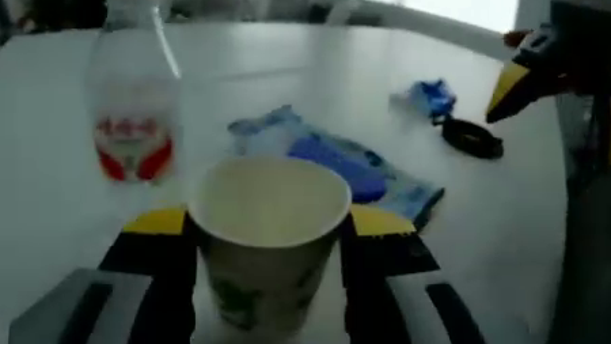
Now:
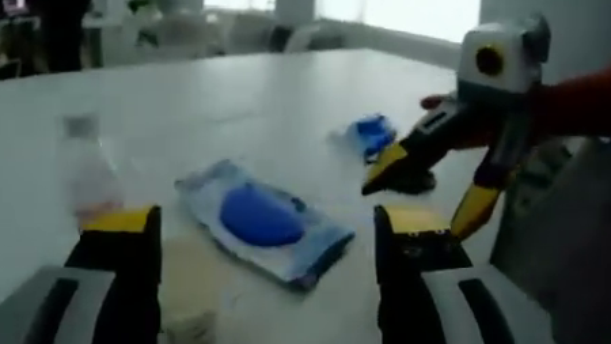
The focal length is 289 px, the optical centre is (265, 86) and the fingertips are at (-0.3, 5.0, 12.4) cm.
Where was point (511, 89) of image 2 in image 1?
[608, 9]
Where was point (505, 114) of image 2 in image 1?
[603, 42]
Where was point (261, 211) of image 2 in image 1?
[331, 163]
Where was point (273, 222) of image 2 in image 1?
[348, 176]
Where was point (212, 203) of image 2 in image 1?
[273, 150]
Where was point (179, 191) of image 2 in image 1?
[234, 134]
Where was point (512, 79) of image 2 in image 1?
out of view
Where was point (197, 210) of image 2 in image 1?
[257, 155]
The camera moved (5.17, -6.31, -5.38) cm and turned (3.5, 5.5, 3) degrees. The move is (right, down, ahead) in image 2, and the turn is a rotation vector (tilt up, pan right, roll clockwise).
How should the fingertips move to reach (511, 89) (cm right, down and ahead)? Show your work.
Match in image 1: (608, 9)
Lens distortion: too large to triangulate
Depth ≈ 16.2 cm
Right of the camera ≈ 19.0 cm
Down from the camera ≈ 0.2 cm
Offset = (right, down, depth) - fingertips = (19.0, 0.2, 16.2) - (-0.3, 5.0, 12.4) = (19.3, -4.8, 3.8) cm
Between the fingers? no
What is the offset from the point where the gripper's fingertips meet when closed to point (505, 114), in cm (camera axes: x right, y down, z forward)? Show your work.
Match in image 1: (603, 42)
Lens distortion: too large to triangulate
Depth ≈ 17.4 cm
Right of the camera ≈ 19.7 cm
Down from the camera ≈ 2.3 cm
Offset = (right, down, depth) - fingertips = (19.7, 2.3, 17.4) - (-0.3, 5.0, 12.4) = (20.0, -2.7, 5.0) cm
Between the fingers? no
